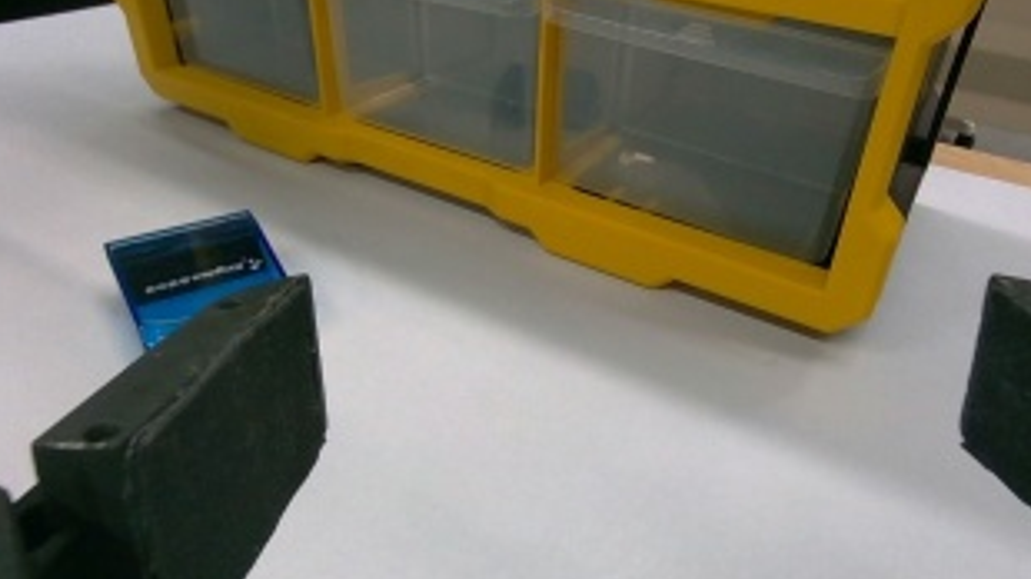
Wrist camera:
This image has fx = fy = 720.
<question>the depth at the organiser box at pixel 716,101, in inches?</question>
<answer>9.9</answer>
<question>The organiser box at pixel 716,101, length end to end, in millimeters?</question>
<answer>111</answer>
